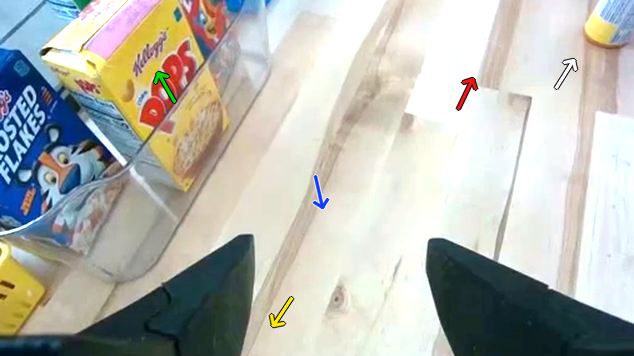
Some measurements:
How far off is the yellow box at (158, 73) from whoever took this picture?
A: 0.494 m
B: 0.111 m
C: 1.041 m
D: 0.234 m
D
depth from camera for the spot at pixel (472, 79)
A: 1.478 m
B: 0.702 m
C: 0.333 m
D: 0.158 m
C
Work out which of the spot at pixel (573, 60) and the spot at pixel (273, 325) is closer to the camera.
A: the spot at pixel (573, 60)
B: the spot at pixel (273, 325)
B
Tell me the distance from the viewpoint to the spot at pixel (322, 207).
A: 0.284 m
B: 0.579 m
A
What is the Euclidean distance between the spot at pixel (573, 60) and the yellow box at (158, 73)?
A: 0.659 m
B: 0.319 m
B
